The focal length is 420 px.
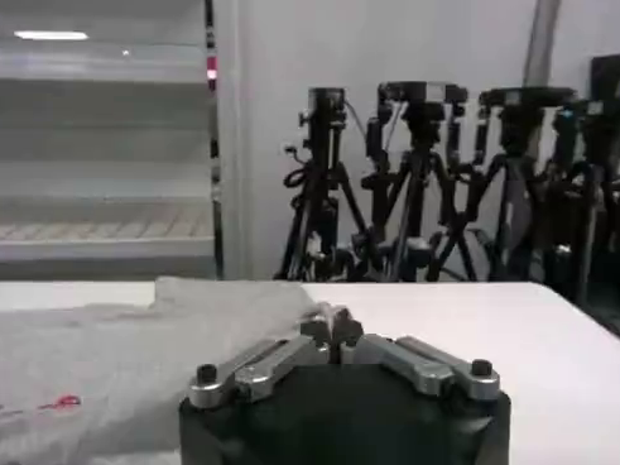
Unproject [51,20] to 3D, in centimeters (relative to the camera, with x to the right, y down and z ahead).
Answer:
(-69.4, -56.6, 113.9)

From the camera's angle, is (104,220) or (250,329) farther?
(104,220)

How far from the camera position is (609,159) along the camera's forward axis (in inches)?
44.61

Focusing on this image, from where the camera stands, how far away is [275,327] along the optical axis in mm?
458

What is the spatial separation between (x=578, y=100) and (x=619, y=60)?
1.341 ft

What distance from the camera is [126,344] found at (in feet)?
1.398

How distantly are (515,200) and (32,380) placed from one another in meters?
1.100

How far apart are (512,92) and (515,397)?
0.954 metres

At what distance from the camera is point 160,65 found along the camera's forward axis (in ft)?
2.793

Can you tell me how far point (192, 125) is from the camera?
1.215m

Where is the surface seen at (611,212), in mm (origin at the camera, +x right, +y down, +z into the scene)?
(799, -52, 1077)

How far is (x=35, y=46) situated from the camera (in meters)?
1.151

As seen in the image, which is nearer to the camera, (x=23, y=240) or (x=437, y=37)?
(x=23, y=240)

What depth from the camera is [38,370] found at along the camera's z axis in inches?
15.03

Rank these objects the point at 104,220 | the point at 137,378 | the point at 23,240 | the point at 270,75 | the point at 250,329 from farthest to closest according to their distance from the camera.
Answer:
1. the point at 270,75
2. the point at 104,220
3. the point at 23,240
4. the point at 250,329
5. the point at 137,378

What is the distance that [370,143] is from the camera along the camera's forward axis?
3.373 ft

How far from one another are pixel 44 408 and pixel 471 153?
4.182ft

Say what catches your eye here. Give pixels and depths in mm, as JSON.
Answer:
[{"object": "shirt", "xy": [65, 368], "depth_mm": 386}]
